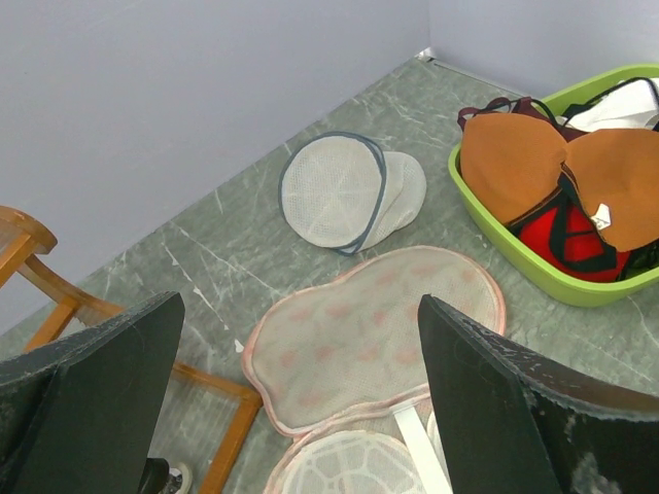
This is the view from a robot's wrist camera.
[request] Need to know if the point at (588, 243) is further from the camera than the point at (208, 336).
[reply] no
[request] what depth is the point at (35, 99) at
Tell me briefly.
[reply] Somewhere near 21.0 in.
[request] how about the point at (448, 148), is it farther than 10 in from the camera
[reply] yes
